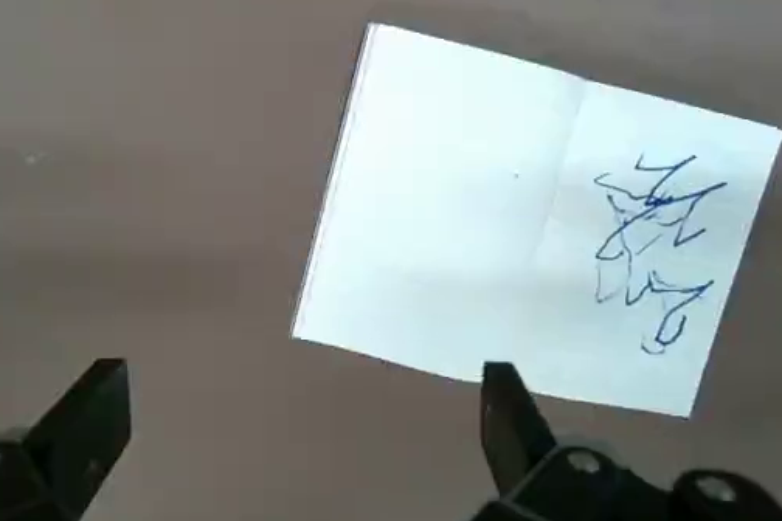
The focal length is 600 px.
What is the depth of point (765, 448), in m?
0.428
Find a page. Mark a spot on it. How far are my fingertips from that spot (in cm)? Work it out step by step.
Where the fingertips would meet: pixel (309, 369), depth ≈ 15.6 cm
Page: pixel (456, 131), depth ≈ 37.9 cm
Ahead = object depth − fingertip depth = 37.9 − 15.6 = 22.3 cm
Right of the fingertips ≈ 8.1 cm
Down from the fingertips ≈ -7.8 cm
Total distance = √(ahead² + right² + down²) = √(22.3² + 8.1² + (-7.8)²) = 25.0 cm
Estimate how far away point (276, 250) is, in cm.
39.3
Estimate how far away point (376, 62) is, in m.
0.372
